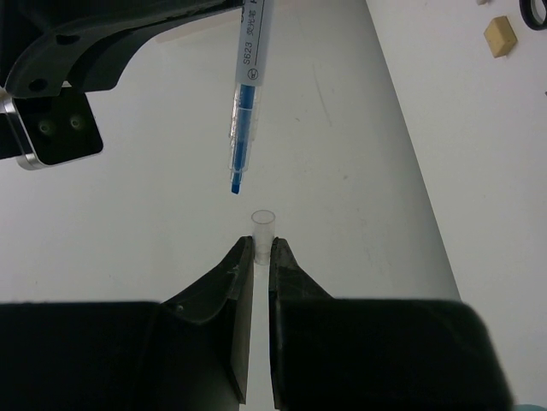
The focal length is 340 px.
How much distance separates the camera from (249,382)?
0.658 meters

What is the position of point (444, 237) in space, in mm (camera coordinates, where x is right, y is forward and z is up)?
(302, 594, -50)

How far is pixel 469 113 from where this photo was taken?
43.0 centimetres

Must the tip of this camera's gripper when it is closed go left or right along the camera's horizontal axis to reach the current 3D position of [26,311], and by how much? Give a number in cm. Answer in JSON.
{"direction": "left", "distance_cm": 2.0}

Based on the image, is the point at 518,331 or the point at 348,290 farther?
the point at 348,290

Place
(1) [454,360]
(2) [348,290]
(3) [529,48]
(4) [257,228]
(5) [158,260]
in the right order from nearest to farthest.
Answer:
(1) [454,360]
(4) [257,228]
(3) [529,48]
(2) [348,290]
(5) [158,260]

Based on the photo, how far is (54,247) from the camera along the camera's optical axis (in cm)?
80.9

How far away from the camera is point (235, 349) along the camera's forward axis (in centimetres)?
8.4

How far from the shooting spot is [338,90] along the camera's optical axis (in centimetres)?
79.4

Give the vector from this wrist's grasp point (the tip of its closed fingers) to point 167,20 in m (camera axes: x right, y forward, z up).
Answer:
(-0.034, -0.027, 0.086)

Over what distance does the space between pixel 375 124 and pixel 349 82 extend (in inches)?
4.94

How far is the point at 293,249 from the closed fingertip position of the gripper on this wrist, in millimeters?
577

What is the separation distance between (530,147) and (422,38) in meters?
0.276

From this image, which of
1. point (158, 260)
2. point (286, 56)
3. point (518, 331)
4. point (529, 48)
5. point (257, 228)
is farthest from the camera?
point (286, 56)

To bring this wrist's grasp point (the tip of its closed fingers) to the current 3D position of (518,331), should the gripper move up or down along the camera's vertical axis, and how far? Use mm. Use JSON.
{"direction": "down", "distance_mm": 139}

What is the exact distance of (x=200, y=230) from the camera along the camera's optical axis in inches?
29.86

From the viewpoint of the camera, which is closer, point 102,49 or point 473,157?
point 102,49

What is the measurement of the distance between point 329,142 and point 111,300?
613 mm

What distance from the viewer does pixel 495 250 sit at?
43.6cm

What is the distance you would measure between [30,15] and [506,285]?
52.0 cm

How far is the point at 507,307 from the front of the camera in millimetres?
434

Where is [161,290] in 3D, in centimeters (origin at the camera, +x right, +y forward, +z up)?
(-25.4, 73.8, -17.9)

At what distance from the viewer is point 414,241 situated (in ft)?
2.240

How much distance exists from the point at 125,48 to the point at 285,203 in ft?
1.996

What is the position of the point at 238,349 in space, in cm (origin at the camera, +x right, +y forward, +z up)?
(-1.0, 8.8, -3.7)

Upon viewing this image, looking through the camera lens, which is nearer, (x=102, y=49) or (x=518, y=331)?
(x=102, y=49)

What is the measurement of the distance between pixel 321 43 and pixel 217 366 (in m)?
0.900
